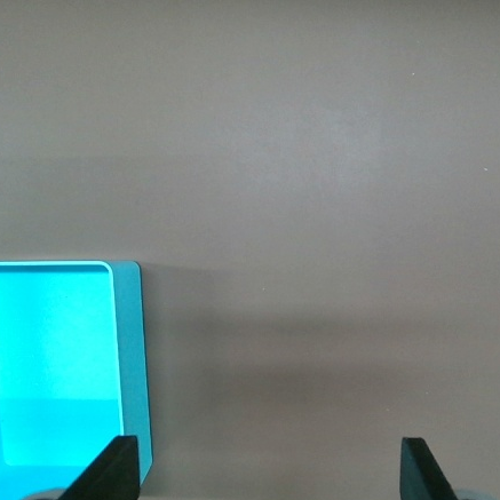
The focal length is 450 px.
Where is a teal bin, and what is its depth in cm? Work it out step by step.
Location: (38, 359)
Opposite edges: (34, 261), (42, 489)
Size in pixels = √((42 − 34)² + (489 − 261)²) = 228 px
Actual size ≈ 31.4 cm
Depth = focal length × actual size / size in pixels = 450 × 31.4 / 228 = 62.0 cm
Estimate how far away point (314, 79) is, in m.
0.551
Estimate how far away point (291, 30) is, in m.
0.543
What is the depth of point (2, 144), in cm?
57.9
